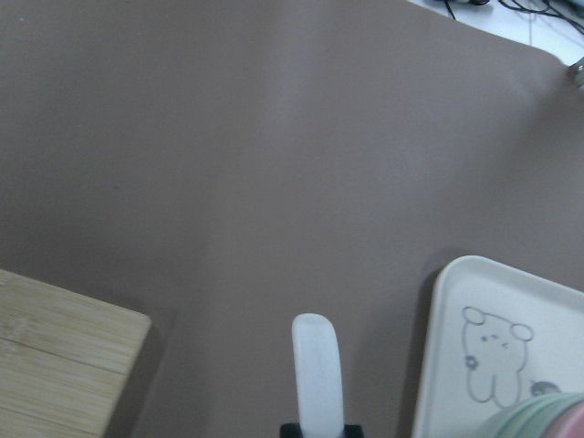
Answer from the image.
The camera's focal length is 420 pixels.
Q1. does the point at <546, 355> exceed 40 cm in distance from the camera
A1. no

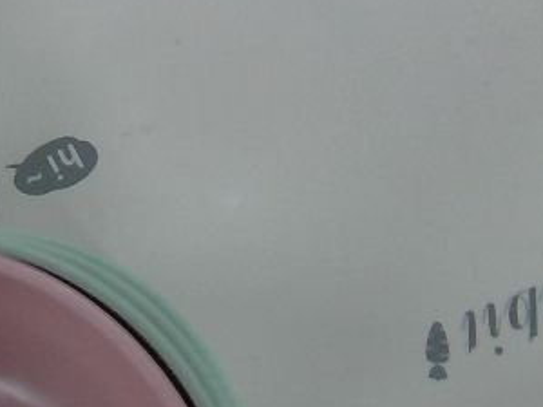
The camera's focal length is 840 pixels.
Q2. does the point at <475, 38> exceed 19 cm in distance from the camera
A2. yes

